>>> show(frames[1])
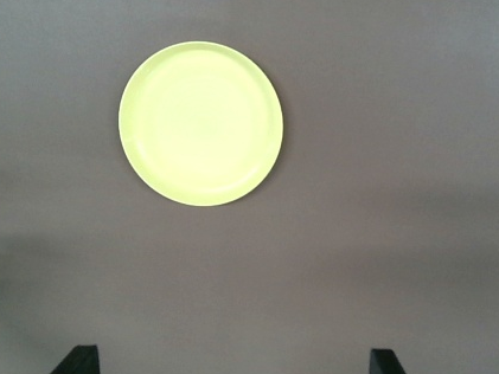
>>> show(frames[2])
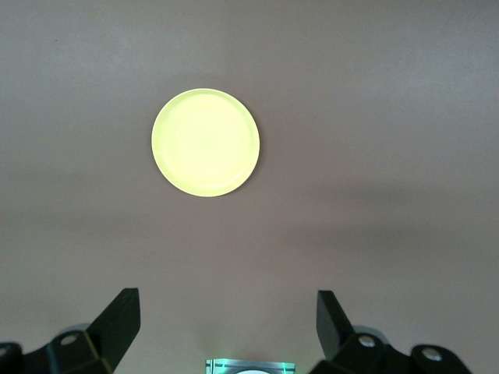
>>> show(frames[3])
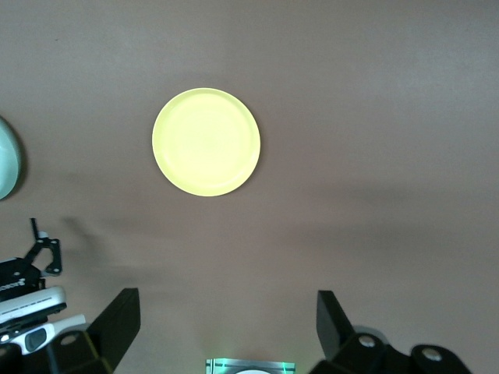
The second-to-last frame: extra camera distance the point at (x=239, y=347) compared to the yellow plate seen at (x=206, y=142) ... 102 mm
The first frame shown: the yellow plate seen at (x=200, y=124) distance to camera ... 535 mm
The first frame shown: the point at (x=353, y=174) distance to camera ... 541 mm
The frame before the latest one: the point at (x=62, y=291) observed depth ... 609 mm
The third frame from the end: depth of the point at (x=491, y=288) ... 560 mm
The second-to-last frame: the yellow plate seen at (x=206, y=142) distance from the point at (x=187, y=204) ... 124 mm
